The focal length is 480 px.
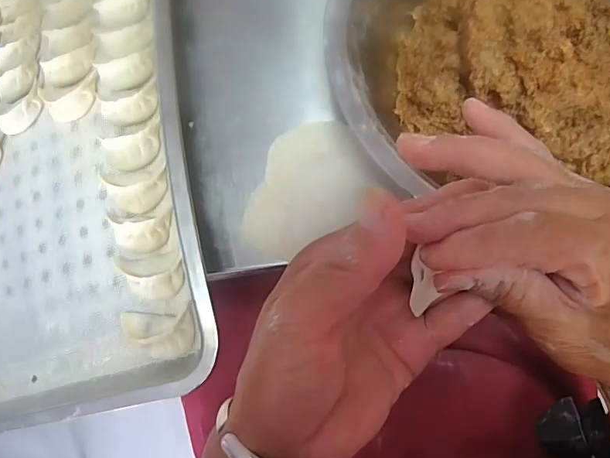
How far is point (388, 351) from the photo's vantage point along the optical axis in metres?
0.21

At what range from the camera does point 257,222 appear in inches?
14.00

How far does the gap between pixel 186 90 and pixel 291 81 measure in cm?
8.9

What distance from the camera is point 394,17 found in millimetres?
350

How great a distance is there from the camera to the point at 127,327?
1.107ft

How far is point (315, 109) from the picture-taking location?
36.6cm

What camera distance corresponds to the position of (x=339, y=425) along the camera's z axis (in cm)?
18.9

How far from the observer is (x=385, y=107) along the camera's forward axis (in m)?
0.34

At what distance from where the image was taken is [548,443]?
243mm

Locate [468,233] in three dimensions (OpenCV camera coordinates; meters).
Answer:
(0.061, 0.001, 0.171)

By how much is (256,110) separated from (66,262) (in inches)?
7.84

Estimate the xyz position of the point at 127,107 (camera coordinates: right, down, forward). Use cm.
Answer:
(-14.5, -10.0, 35.7)

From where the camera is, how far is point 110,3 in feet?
1.26

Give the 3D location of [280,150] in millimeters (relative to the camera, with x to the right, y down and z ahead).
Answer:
(-20, -60, 363)

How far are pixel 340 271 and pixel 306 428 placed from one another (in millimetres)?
66
